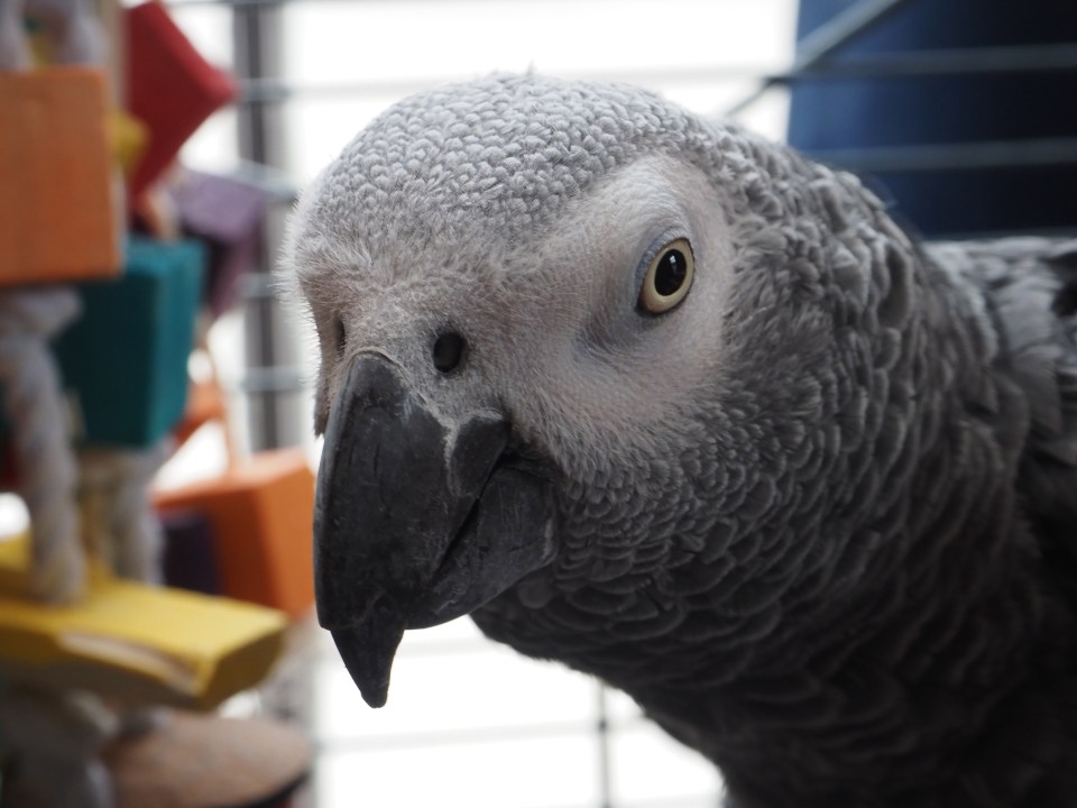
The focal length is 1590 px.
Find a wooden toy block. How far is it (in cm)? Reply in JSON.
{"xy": [134, 345], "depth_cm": 28.1}
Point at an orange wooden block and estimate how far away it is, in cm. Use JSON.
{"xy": [259, 528], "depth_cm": 31.2}
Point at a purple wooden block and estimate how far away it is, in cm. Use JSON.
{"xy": [221, 228], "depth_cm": 32.6}
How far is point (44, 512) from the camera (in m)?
0.266
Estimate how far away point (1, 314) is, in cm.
25.8
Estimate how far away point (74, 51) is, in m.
0.263
